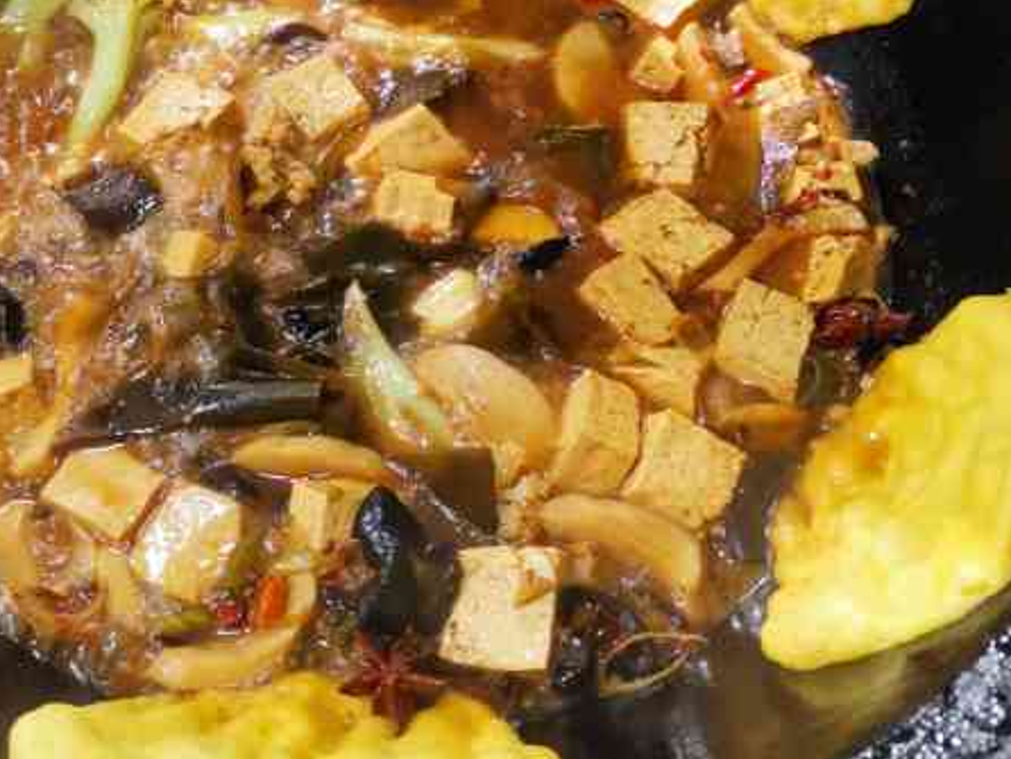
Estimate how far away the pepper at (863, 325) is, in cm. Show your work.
Endpoints: (814, 320), (911, 331)
Physical size: about 2.6 cm
Apparent size = sqrt((911 - 814)^2 + (331 - 320)^2) = 98 px
Focal length: about 1650 px
Distance = focal length * physical size / apparent size = 1650 * 2.6 / 98 = 43.8 cm
